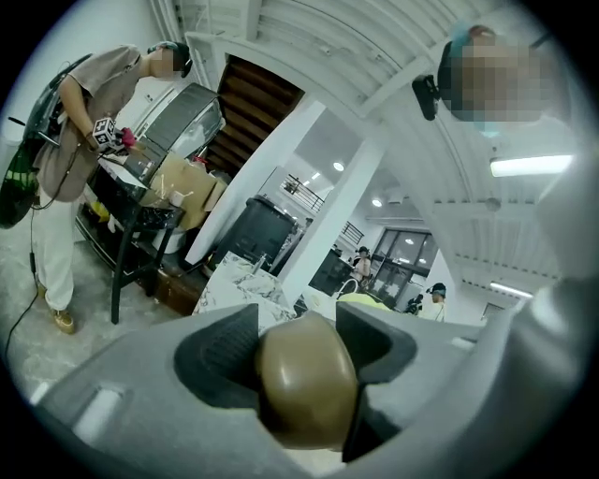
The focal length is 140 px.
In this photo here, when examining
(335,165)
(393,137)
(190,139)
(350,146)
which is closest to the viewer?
(190,139)

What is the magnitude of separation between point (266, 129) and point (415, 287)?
6.738 m

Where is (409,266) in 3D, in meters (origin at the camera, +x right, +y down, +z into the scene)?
(4.689, 1.236, 4.992)

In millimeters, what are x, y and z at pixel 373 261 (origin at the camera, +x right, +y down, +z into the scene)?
(3879, 1262, 6679)

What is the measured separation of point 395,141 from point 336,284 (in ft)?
7.147

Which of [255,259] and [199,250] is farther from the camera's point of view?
[255,259]

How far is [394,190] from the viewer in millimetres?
4814

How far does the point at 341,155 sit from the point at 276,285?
18.362 feet

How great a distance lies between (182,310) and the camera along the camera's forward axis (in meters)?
0.948

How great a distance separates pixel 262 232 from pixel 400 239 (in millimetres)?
7176

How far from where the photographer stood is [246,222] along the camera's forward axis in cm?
134.2

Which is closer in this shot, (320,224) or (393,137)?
(320,224)

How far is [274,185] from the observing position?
252.5cm

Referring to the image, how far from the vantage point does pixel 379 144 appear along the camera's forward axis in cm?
129.7

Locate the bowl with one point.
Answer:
(306,392)

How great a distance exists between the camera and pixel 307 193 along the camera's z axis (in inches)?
257.41

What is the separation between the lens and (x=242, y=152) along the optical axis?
2265 millimetres

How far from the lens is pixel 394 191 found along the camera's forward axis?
486.5 cm
